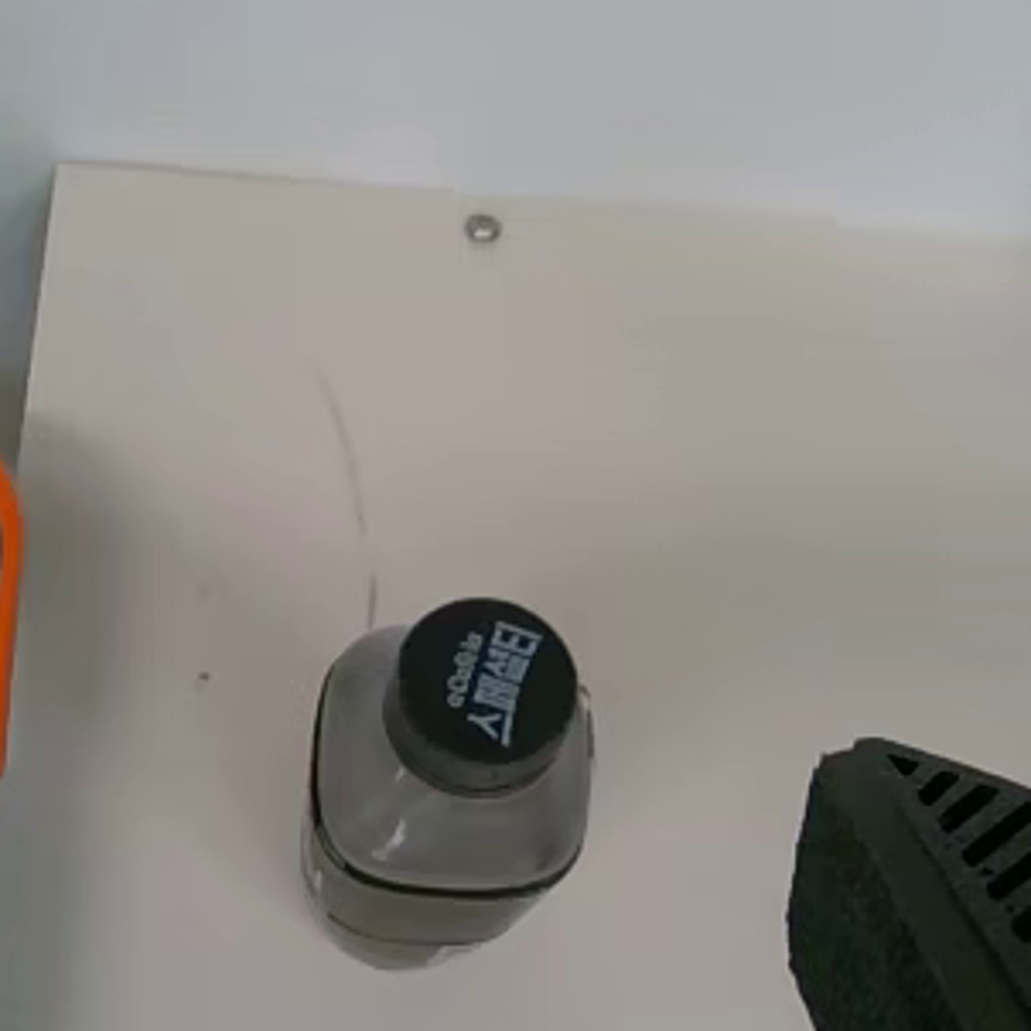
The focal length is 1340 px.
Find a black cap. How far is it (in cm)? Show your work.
Position in the image: (479, 698)
Opposite edges: (452, 788), (513, 604)
Size in the image = √((513 - 452)² + (788 - 604)²) = 194 px
Physical size ≈ 4.2 cm
Depth = focal length × physical size / size in the image = 1340 × 4.2 / 194 = 29.0 cm
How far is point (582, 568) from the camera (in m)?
0.480
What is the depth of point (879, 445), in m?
0.518
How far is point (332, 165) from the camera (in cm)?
52.5
